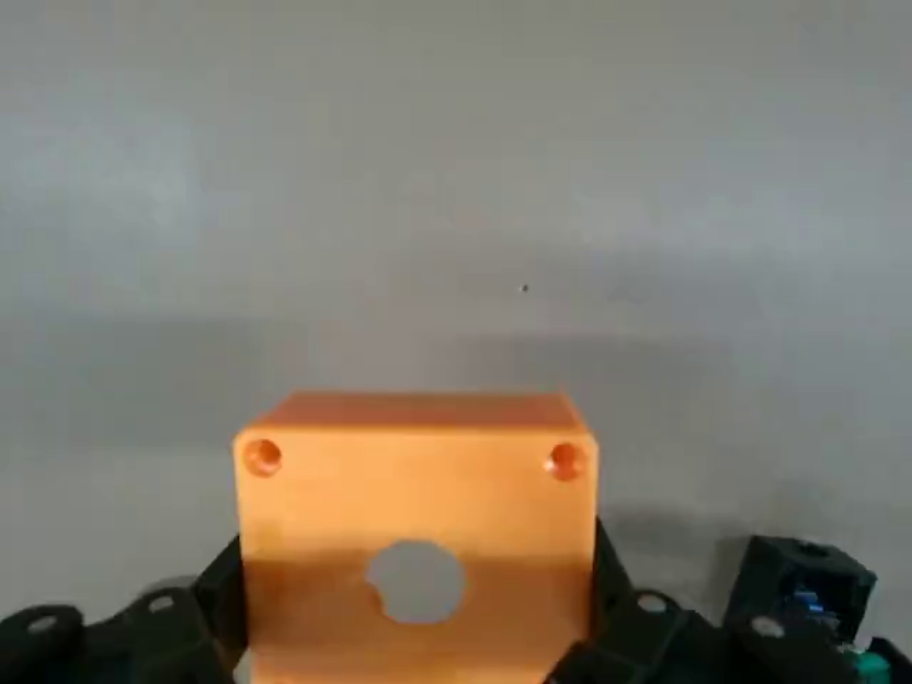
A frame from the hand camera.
> how far to the box near (415, 478) from the fingertips
1. 33 mm
2. 71 mm
3. 22 mm
4. 48 mm
4
